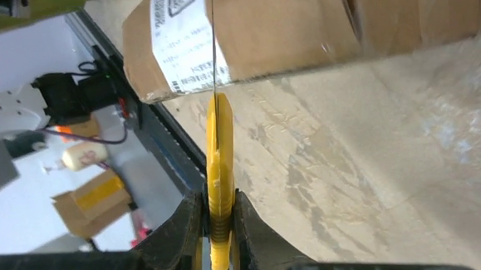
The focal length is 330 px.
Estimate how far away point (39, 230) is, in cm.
252.0
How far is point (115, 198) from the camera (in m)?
0.956
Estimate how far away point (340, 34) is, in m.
0.104
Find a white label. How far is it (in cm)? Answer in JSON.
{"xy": [180, 27], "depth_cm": 17.4}
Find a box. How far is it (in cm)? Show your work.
Position in the image: (90, 208)
Edges: (83, 185), (106, 225)
Size in pixels = √((106 − 83)² + (225 − 185)²) = 46 px
Actual size ≈ 14.2 cm
Depth = focal length × actual size ÷ size in pixels = 330 × 14.2 ÷ 46 = 101.9 cm
